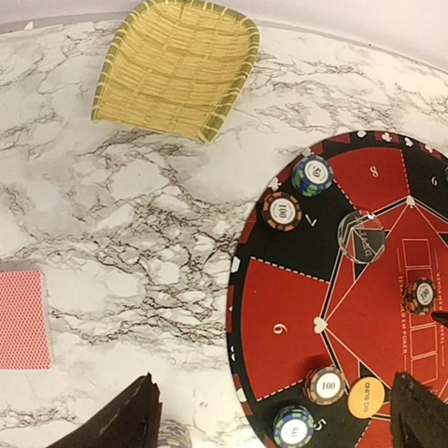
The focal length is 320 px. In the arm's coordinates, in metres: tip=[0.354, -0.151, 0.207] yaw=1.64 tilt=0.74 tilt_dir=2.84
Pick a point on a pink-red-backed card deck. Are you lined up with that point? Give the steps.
Pink-red-backed card deck: at (15, 293)
Spot straight below the gripper: (207, 338)
Offset right in the image ≈ -0.184 m
Offset up in the image ≈ 0.029 m
Image right, in the arm's axes = (cos(yaw), sin(yaw)) = (cos(1.64), sin(1.64)) = (-0.069, 0.998)
Image up, in the arm's axes = (-sin(yaw), cos(yaw)) = (-0.998, -0.069)
Move = offset right × image right + offset up × image up = -0.184 × (-0.069, 0.998) + 0.029 × (-0.998, -0.069) = (-0.016, -0.186) m
Target = tip + move = (0.354, -0.151) + (-0.016, -0.186) = (0.338, -0.337) m
Length of the move = √((-0.016)² + (-0.186)²) = 0.187 m
Lined up (within 0.02 m)? 0.187 ≥ 0.02, so no
